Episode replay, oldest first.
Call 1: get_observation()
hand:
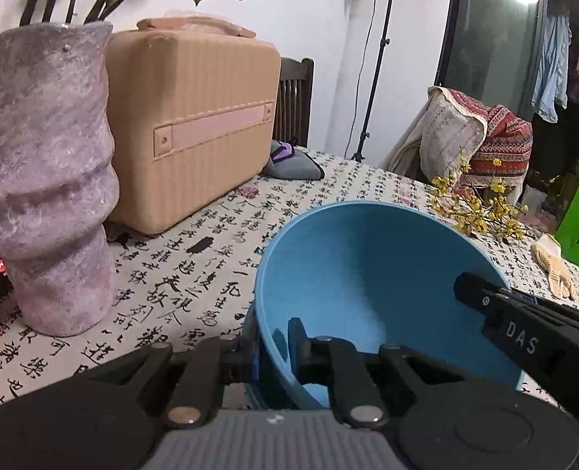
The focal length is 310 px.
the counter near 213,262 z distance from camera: 34.1cm.
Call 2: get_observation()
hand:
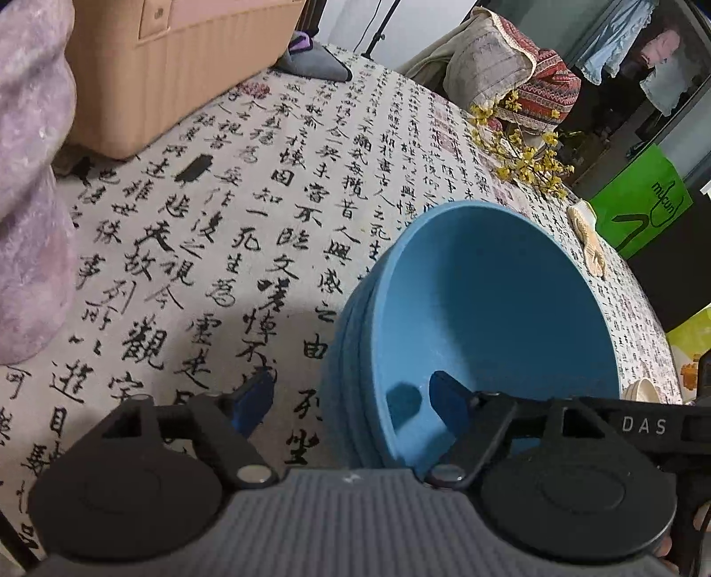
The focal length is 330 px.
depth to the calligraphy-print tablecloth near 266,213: 23.7cm.
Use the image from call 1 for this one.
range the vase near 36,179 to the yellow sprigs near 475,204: 60.6cm.
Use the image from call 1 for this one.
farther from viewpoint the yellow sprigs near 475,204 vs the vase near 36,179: The yellow sprigs.
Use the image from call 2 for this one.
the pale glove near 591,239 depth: 51.9cm.
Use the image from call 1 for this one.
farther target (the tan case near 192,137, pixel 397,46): Pixel 397,46.
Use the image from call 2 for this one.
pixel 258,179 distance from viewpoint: 25.5cm.
